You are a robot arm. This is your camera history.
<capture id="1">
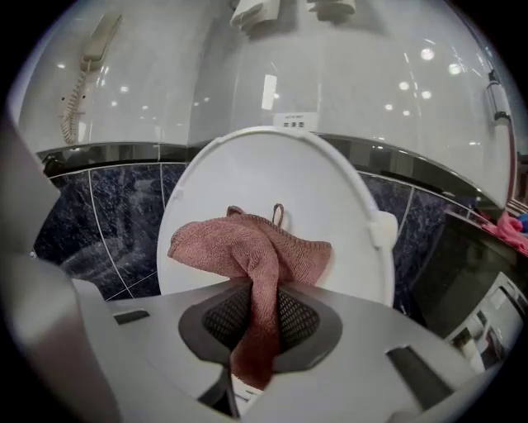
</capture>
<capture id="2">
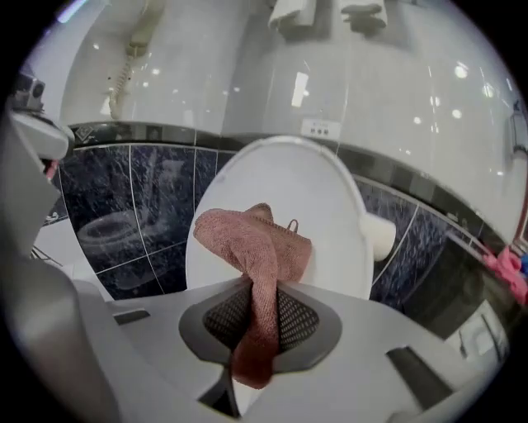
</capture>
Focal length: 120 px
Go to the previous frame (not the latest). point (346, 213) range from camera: 7.7cm.
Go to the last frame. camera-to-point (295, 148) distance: 14.2cm.
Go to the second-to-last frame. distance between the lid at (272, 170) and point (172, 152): 45.2cm.
